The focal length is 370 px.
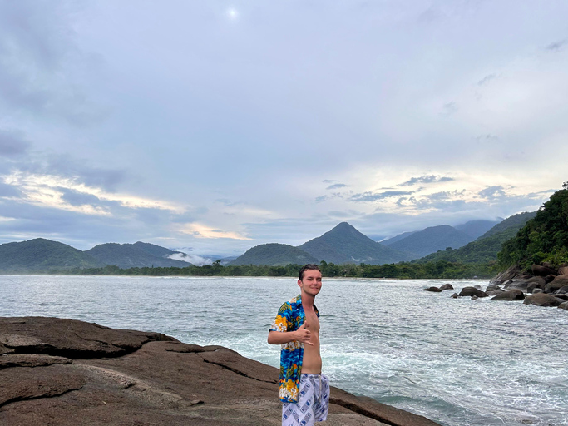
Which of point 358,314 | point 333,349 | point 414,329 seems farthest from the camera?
point 358,314

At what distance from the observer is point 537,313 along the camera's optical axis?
98.2 feet

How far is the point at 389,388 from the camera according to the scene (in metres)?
11.5

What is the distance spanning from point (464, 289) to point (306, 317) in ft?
186

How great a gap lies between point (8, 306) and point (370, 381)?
1643 inches

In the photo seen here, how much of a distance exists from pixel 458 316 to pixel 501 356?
49.8ft

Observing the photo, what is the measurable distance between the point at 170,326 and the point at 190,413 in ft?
64.3

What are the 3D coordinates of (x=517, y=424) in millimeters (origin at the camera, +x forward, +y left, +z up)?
(8517, -5396, -4893)

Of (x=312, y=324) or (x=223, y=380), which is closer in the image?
(x=312, y=324)

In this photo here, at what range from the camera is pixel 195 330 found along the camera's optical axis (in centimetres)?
2240

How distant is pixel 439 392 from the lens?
11.0 meters

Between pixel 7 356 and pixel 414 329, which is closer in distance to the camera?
pixel 7 356

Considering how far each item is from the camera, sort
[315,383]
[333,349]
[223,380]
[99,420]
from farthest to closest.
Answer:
[333,349], [223,380], [99,420], [315,383]

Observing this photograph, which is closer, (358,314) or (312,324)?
(312,324)

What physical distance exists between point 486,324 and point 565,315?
8507 mm

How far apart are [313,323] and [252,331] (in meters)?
19.2

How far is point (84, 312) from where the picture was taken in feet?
108

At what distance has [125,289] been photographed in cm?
7504

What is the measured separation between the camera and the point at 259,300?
47877mm

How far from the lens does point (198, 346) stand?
11983 millimetres

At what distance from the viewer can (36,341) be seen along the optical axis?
7.71 meters

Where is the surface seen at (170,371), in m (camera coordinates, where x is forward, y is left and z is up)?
(8.51, 2.60, -3.65)

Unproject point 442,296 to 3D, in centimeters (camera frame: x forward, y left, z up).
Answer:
(5516, -2373, -1253)
